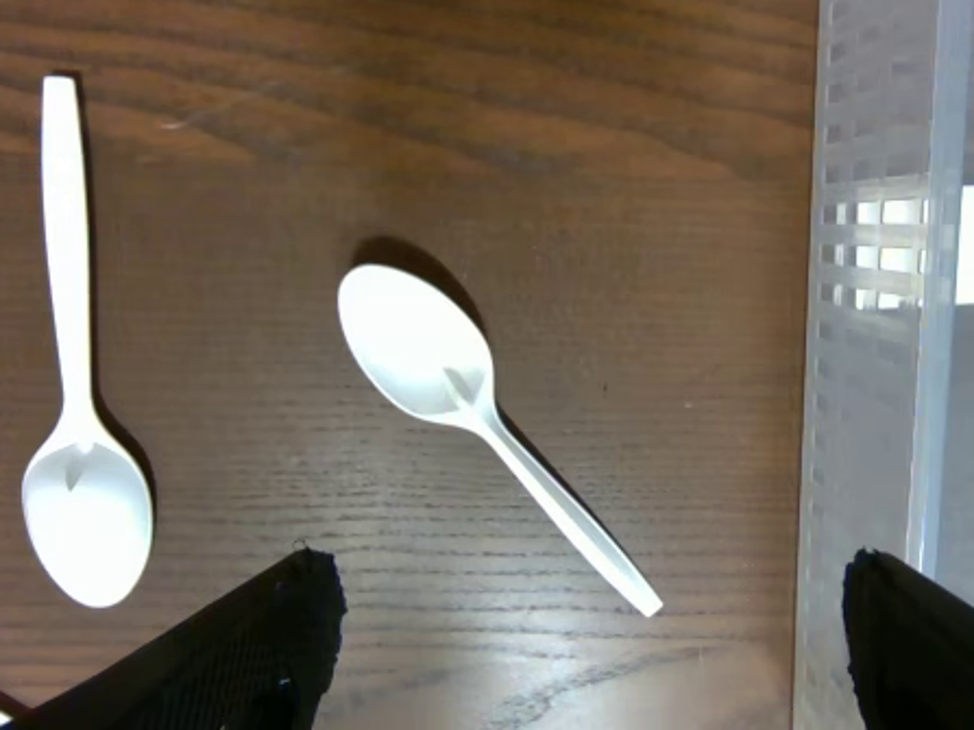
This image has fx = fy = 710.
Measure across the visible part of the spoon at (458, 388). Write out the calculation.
True size ≈ 14.7 cm
Edge pixels: (346, 276), (631, 561)
Apparent size = √((631 − 346)² + (561 − 276)²) = 403 px
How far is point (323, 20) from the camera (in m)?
0.223
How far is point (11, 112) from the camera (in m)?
0.211
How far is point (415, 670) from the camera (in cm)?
26.2
